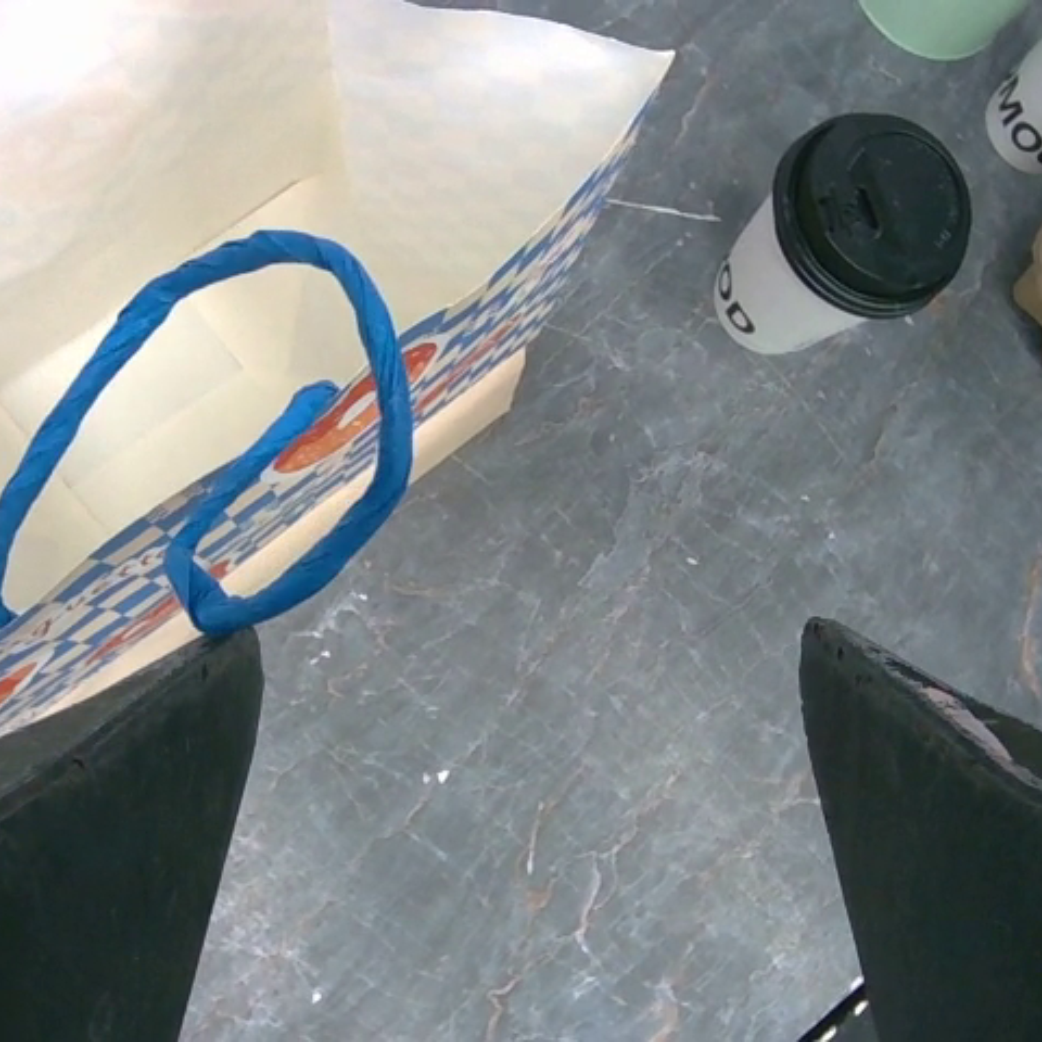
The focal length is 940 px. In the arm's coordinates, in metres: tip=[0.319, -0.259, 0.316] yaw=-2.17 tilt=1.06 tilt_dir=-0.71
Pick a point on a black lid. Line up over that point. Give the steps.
Black lid: pixel (871, 194)
Spot straight below the gripper: (408, 671)
Gap right in the picture ≈ 0.181 m
Gap up in the picture ≈ 0.194 m
Picture right, in the arm's axes = (cos(yaw), sin(yaw)) = (cos(-2.17), sin(-2.17)) = (-0.564, -0.826)
Picture up, in the arm's axes = (-sin(yaw), cos(yaw)) = (0.826, -0.564)
Move = gap right × picture right + gap up × picture up = 0.181 × (-0.564, -0.826) + 0.194 × (0.826, -0.564) = (0.058, -0.259) m
Goal = tip + move = (0.319, -0.259) + (0.058, -0.259) = (0.377, -0.518) m
Length of the move = √(0.058² + (-0.259)²) = 0.265 m
Lined up before the move (within 0.02 m)? 0.265 ≥ 0.02, so no
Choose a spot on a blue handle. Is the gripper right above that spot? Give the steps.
Blue handle: pixel (220, 613)
Spot straight below the gripper: (408, 671)
Gap right in the picture ≈ -0.046 m
Gap up in the picture ≈ 0.004 m
Picture right, in the arm's axes = (cos(yaw), sin(yaw)) = (cos(-2.17), sin(-2.17)) = (-0.564, -0.826)
Picture up, in the arm's axes = (-sin(yaw), cos(yaw)) = (0.826, -0.564)
Move = gap right × picture right + gap up × picture up = -0.046 × (-0.564, -0.826) + 0.004 × (0.826, -0.564) = (0.029, 0.036) m
Goal = tip + move = (0.319, -0.259) + (0.029, 0.036) = (0.348, -0.223) m
Length of the move = √(0.029² + 0.036²) = 0.046 m
Lined up (within 0.02 m)? 0.046 ≥ 0.02, so no
